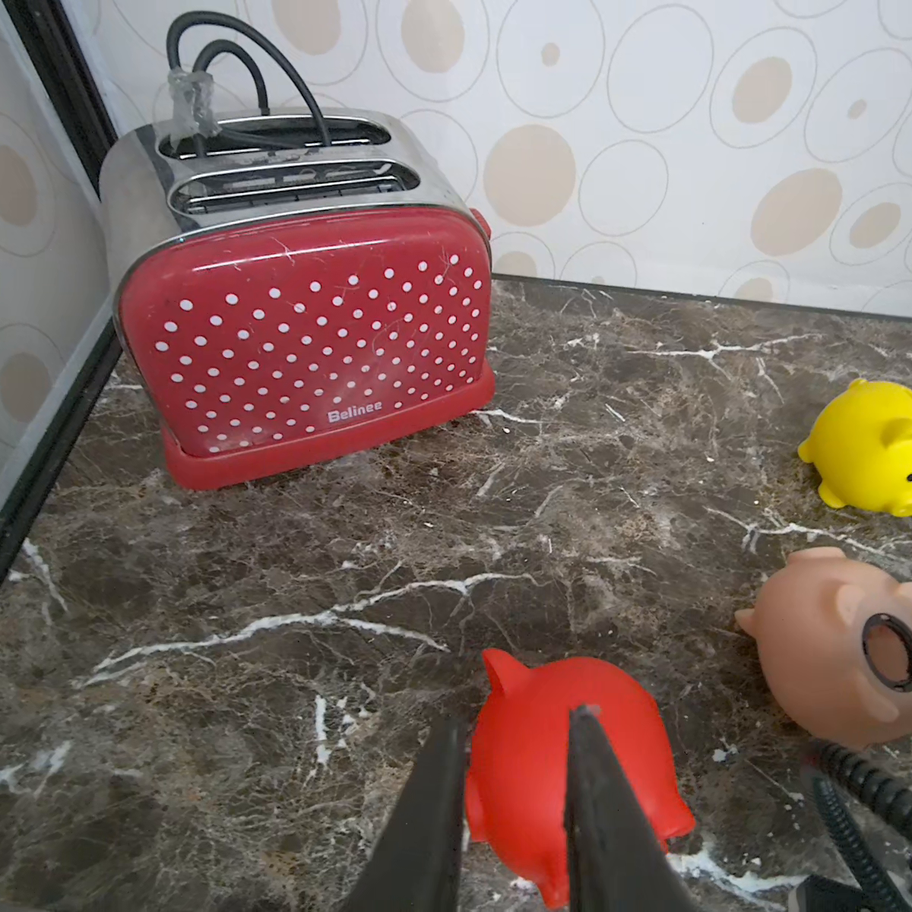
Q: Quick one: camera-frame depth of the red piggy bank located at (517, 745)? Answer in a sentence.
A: From the lens, the red piggy bank located at (517, 745) is about 10 inches away.
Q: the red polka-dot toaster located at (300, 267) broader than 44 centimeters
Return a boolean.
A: False
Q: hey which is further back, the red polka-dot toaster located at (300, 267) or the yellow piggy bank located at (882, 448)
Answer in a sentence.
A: Between the red polka-dot toaster located at (300, 267) and the yellow piggy bank located at (882, 448), the greater distance from the camera belongs to the yellow piggy bank.
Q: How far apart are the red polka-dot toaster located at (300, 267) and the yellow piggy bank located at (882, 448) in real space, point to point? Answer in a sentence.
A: The distance separating the red polka-dot toaster located at (300, 267) and the yellow piggy bank located at (882, 448) is roughly 19 inches.
